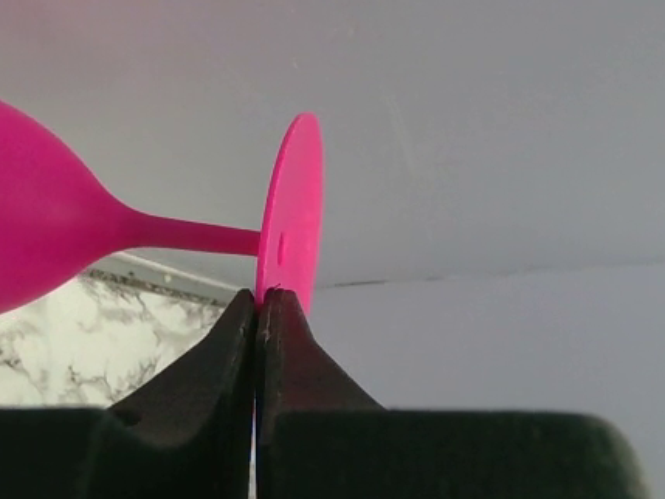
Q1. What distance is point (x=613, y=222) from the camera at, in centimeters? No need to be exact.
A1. 61

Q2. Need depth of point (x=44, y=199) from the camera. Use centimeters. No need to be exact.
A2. 14

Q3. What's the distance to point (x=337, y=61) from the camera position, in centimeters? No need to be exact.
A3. 26

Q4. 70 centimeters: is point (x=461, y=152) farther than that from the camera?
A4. No

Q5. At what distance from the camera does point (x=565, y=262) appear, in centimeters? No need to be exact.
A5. 84

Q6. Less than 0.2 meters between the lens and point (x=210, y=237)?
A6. Yes

